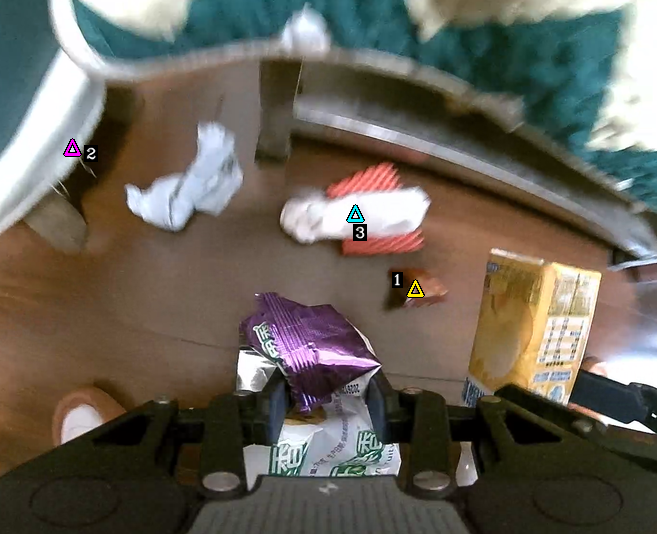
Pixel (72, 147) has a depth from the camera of 22 centimeters.
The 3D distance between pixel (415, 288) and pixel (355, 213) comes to 10 centimeters.
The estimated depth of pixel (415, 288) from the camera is 38 centimeters.
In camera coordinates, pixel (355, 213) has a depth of 36 centimeters.
